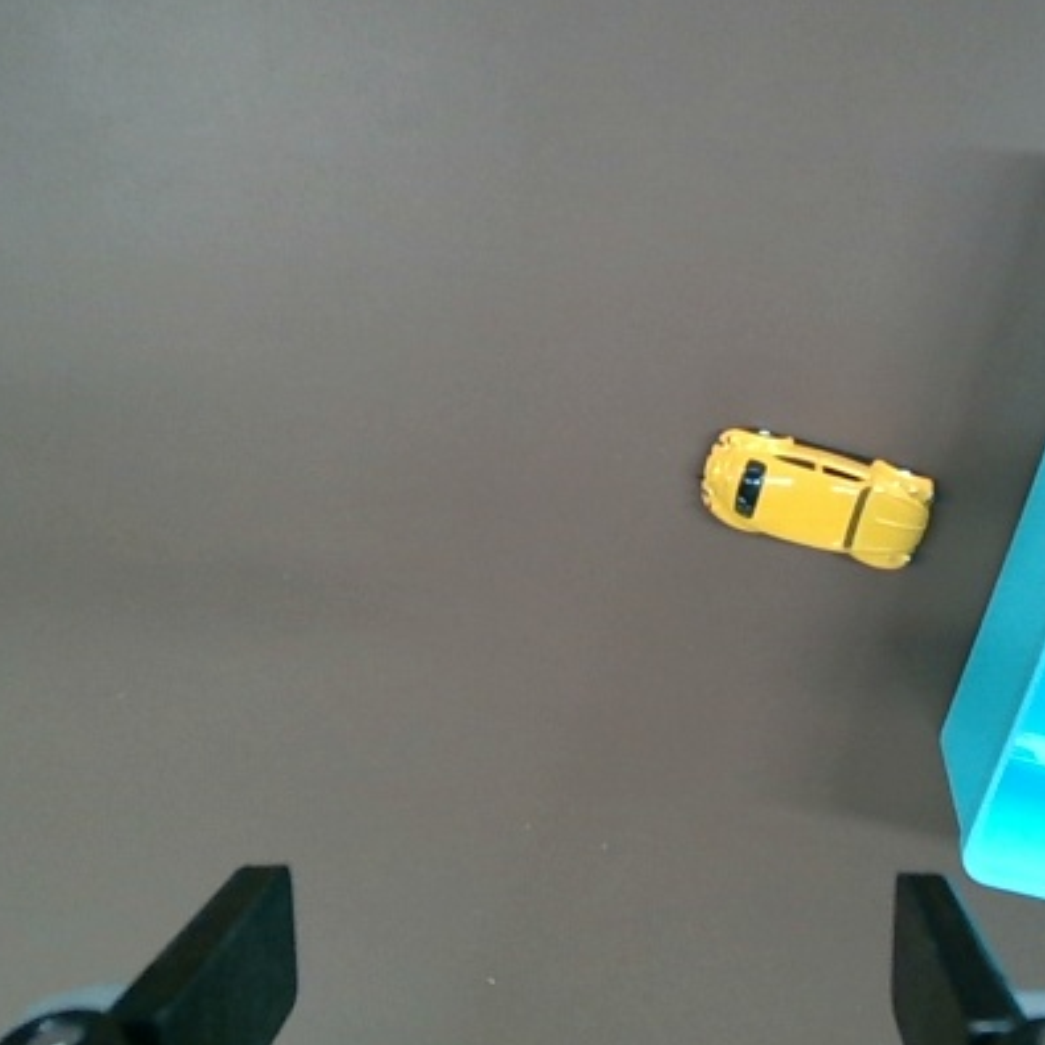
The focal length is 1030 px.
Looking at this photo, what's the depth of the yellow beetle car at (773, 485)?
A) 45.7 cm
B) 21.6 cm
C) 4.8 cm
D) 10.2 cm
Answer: A)
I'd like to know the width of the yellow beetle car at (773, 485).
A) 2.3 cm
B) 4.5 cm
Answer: B)
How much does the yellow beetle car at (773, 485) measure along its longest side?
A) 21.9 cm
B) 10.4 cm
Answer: B)
